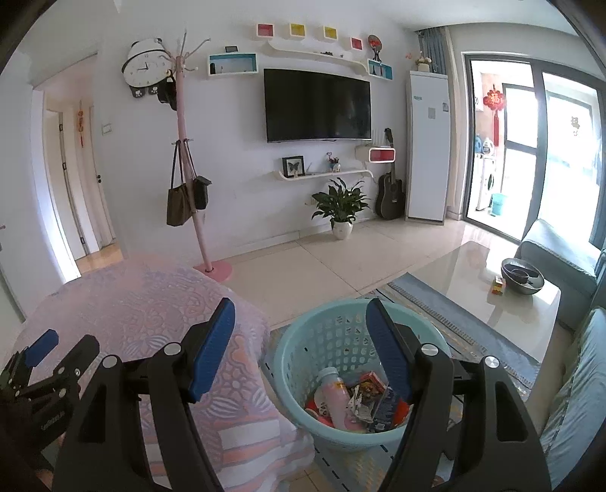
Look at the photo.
Input: 1m: is pixel (433, 232) farther than that from the camera? Reply YES or NO.
Output: YES
Input: Depth estimate for pixel (480, 156), please. Reply in plain English.
Output: Looks like 2.28m.
Input: Give me the depth of pixel (167, 235). Reply in plain English.
Output: Roughly 1.56m.
